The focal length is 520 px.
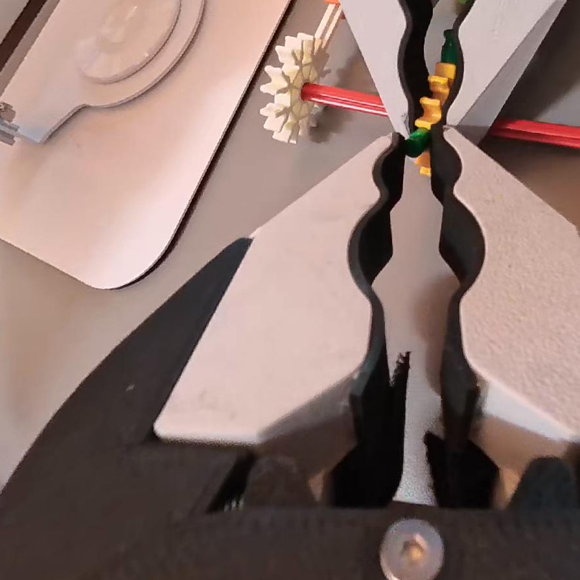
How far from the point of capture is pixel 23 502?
0.071 metres

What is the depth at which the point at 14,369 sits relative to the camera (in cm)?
25.5

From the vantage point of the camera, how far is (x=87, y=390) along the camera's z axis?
81 millimetres

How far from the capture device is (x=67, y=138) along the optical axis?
27.3cm

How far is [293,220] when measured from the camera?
0.101m

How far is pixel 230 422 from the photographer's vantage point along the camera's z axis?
0.073m

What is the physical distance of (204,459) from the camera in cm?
7.0

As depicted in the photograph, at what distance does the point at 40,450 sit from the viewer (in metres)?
0.075
